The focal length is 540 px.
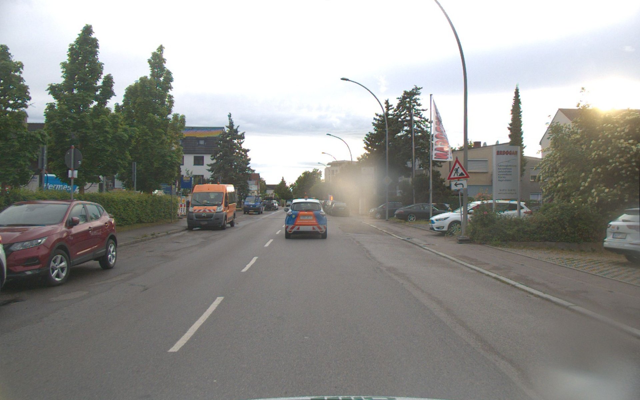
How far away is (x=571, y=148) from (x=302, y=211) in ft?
35.2

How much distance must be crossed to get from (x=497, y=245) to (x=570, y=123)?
10307 millimetres

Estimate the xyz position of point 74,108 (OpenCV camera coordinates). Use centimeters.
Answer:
(-1064, -357, 2282)

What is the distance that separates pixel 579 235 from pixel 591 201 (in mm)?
1299

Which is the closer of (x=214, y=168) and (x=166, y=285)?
(x=166, y=285)

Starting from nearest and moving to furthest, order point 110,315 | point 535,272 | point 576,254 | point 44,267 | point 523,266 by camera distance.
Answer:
point 110,315 < point 44,267 < point 535,272 < point 523,266 < point 576,254

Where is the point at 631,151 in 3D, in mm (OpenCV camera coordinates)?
(10479, -1466, 18428)

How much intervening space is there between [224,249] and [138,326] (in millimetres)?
10712

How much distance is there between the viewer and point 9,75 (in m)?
16.7

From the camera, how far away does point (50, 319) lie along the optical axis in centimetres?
726

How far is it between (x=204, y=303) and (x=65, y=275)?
3991mm

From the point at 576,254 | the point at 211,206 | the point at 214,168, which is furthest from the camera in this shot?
the point at 214,168

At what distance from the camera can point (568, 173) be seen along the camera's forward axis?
66.5ft

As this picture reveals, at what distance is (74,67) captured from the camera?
23.2 meters

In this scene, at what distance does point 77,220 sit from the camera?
11.0 m

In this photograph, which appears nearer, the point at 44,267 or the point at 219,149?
the point at 44,267

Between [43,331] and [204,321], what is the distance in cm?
190

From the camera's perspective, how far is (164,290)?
30.8 feet

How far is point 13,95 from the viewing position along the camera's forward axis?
55.1 ft

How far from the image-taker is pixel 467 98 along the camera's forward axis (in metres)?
20.5

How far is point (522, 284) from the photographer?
32.8ft

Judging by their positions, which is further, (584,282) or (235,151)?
(235,151)

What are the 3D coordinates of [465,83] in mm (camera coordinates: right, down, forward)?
(5294, -4076, 20334)
